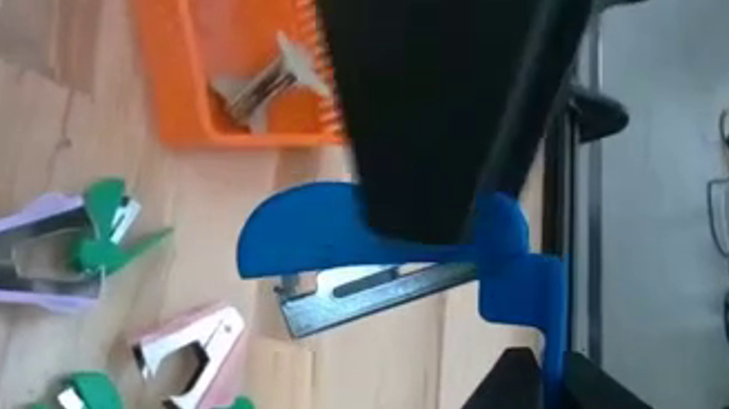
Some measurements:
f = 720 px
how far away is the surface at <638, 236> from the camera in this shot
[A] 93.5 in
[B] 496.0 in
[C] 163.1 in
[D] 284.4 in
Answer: [A]
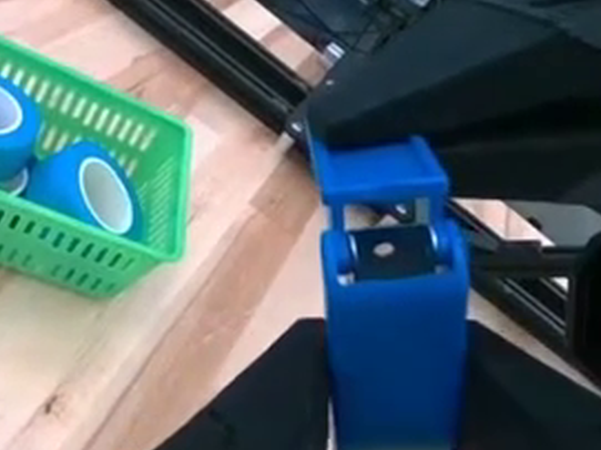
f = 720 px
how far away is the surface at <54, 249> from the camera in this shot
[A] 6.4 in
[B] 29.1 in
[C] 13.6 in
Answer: [C]
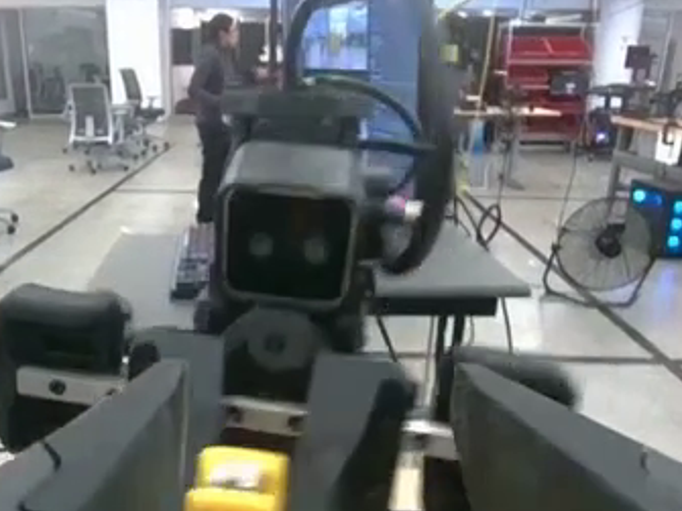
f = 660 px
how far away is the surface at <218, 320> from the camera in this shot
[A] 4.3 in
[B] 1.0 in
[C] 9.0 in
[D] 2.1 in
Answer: [C]
